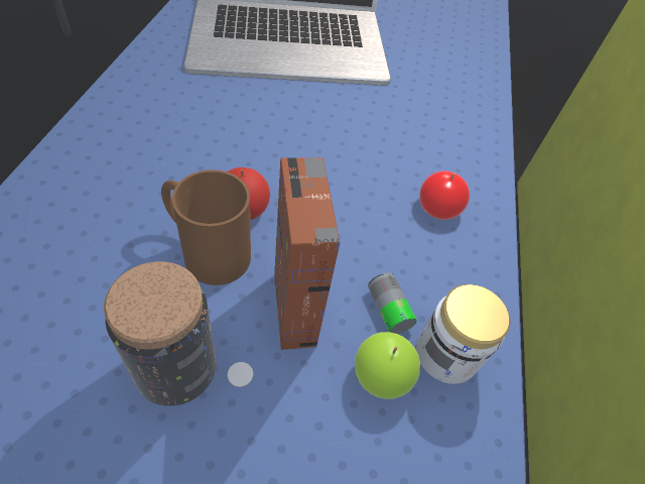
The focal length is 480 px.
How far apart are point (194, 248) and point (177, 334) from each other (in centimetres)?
15.1

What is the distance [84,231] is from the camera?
573mm

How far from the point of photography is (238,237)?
0.50m

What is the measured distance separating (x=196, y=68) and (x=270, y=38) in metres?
0.15

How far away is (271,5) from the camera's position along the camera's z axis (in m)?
0.92

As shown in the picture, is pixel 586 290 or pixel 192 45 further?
pixel 586 290

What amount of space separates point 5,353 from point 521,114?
187.3 centimetres

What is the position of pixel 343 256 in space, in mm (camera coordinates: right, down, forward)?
(25, 18, 592)

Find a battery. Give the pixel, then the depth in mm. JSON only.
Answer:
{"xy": [392, 304], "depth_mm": 521}

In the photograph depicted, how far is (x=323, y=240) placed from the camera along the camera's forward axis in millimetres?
368

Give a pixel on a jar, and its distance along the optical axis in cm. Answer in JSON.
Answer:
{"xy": [463, 334], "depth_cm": 43.3}

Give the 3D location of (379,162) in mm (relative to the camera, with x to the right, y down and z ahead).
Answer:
(83, -115, 702)

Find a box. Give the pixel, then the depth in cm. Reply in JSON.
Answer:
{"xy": [303, 250], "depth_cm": 37.0}

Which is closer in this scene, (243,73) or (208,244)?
(208,244)

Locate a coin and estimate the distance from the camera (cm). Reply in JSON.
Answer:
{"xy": [240, 374], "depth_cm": 48.6}

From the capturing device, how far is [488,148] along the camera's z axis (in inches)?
29.47

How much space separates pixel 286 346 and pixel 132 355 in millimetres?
173

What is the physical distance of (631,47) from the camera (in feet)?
3.52

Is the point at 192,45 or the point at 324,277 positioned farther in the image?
the point at 192,45

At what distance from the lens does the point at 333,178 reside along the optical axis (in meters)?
0.67

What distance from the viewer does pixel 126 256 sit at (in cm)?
55.8
